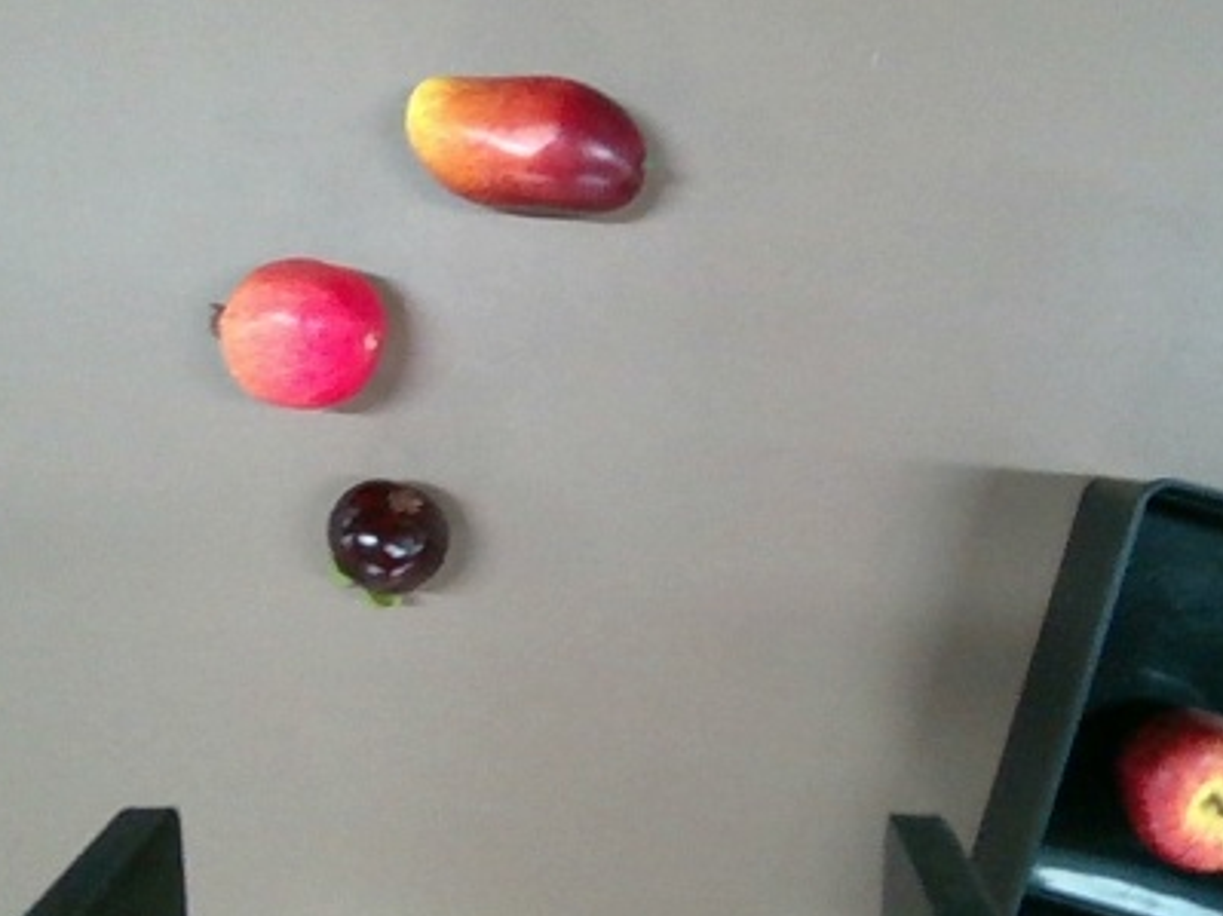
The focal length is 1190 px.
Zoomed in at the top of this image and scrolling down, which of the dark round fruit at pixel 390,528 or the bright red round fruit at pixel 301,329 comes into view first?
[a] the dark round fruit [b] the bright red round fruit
b
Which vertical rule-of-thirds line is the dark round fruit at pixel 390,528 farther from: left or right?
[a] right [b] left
a
